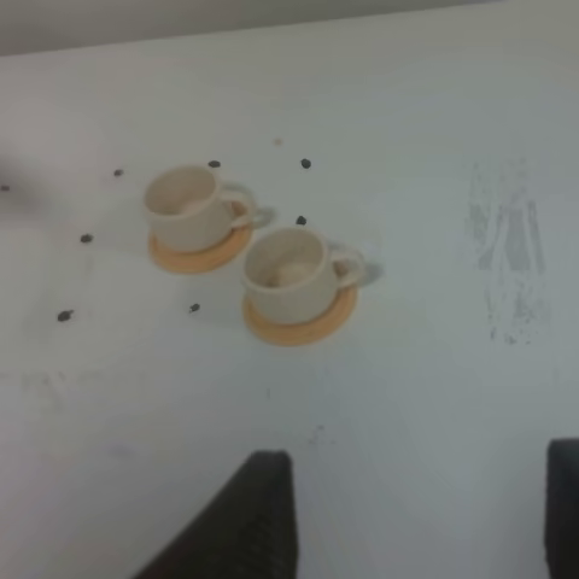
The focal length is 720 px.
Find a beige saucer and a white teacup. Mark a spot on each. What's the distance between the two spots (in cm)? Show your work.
Beige saucer: at (199, 262), depth ≈ 49.7 cm
White teacup: at (274, 274), depth ≈ 46.6 cm
Offset in the image plane ≈ 5.6 cm
Depth offset = 49.7 − 46.6 = 3.1 cm
Total distance = √(offset in the image plane² + depth offset²) = √(5.6² + 3.1²) = 6.4 cm
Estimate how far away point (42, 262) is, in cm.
52.3
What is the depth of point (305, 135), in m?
0.58
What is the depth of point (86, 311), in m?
0.49
